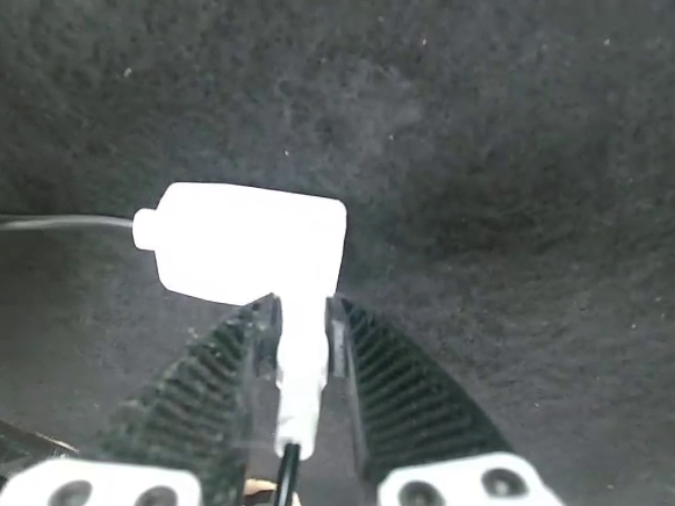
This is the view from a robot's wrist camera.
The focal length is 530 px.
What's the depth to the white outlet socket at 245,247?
roughly 13.1 centimetres
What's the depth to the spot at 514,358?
roughly 17.0 centimetres
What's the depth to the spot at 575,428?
roughly 19.0 centimetres
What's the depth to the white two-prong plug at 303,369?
roughly 11.9 centimetres
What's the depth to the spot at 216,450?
roughly 7.7 centimetres
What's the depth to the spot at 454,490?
roughly 7.4 centimetres
